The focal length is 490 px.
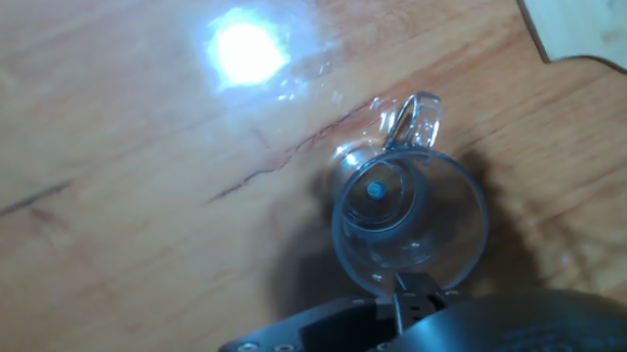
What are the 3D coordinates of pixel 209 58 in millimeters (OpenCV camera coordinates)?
(-82, -92, 387)

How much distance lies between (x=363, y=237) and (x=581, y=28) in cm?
24.5

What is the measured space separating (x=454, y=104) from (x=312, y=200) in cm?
14.3

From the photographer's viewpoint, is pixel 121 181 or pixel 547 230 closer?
pixel 121 181

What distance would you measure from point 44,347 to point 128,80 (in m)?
0.23

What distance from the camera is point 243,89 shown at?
392 millimetres

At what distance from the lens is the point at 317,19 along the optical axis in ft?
1.27

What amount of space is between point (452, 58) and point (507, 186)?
11.9 cm

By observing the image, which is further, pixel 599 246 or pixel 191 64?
pixel 599 246

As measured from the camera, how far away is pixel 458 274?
0.934ft

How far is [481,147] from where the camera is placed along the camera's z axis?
0.41 meters

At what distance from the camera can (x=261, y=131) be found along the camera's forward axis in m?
0.40

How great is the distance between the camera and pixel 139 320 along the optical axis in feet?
1.36

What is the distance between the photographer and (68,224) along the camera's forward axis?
400 mm

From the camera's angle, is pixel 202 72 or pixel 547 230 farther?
pixel 547 230

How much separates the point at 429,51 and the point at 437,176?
0.387 feet

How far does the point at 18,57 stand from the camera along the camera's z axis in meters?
0.38

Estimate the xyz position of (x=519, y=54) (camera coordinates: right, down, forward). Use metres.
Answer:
(0.170, -0.100, 0.399)

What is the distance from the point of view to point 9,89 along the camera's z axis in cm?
38.4

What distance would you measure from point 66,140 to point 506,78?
14.07 inches

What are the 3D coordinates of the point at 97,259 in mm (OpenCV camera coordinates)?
(-175, 68, 405)
